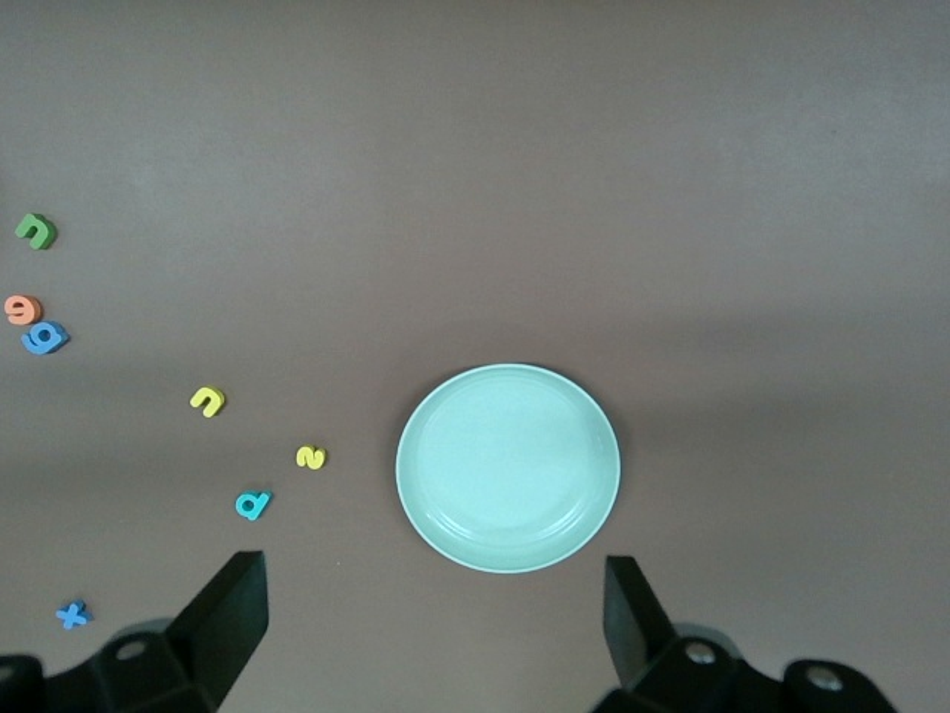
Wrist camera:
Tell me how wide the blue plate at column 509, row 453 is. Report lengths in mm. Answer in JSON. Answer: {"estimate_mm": 197}
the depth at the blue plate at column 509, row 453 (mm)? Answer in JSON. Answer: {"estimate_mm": 525}
